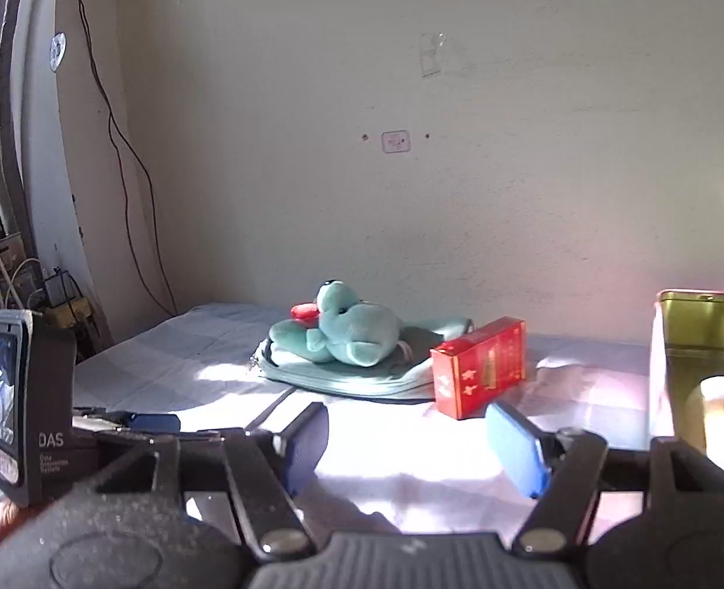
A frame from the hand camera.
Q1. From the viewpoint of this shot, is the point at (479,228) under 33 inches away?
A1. Yes

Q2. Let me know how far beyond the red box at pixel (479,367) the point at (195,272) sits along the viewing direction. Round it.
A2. 17 inches

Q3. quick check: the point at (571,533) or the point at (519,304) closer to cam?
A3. The point at (571,533)

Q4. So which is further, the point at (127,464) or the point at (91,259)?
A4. The point at (91,259)

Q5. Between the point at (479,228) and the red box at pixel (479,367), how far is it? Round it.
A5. 7 inches

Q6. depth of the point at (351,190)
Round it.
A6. 20 inches

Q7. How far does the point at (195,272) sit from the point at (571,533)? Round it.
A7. 31 inches

